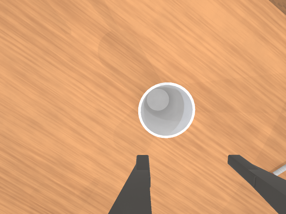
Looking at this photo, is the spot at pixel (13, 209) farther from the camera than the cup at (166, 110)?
Yep.
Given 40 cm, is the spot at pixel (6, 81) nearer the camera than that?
Yep.
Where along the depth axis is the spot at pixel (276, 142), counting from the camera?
I'd say 30.2 cm.
